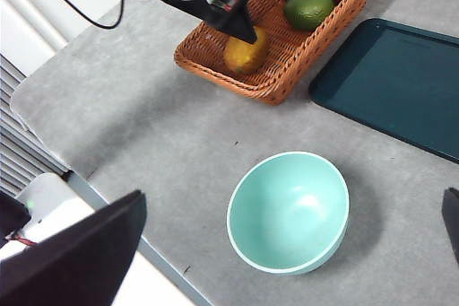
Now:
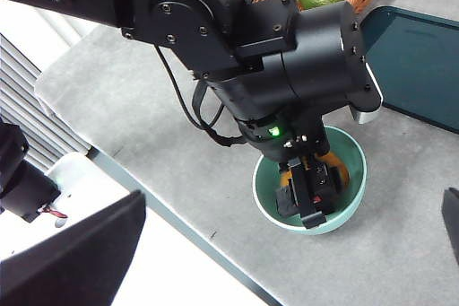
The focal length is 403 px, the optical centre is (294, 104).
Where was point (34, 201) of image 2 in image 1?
[2, 227]
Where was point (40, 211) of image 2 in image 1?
[8, 238]
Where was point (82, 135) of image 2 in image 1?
[55, 155]
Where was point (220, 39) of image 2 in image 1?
moved
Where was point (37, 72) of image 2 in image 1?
[23, 79]
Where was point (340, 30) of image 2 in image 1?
moved
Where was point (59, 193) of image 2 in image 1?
[29, 218]
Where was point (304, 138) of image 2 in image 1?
moved
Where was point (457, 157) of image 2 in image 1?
[448, 186]
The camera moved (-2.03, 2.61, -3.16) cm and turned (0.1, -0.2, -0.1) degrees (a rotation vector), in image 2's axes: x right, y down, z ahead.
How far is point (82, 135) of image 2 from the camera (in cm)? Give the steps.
Same point in image 1: (55, 155)
Lens distortion: small
Without the rotation = (55, 155) rotated by (-0.1, 0.2, 0.1) degrees = (57, 155)
Shift in x = 57 − 82 = -25 px
Pixels from centre = 57 − 294 = -237 px
Depth = (focal length × move right − pixels from centre × move ahead) / shift = (403 × (-2.03) − (-237) × (-3.16)) / (-25) = (-818.09 − 748.92) / (-25) = -1567.01 / (-25) = 62.7 cm
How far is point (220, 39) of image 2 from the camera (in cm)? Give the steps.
Same point in image 1: it moved, so can't triangulate
Depth ≈ 24.8 cm
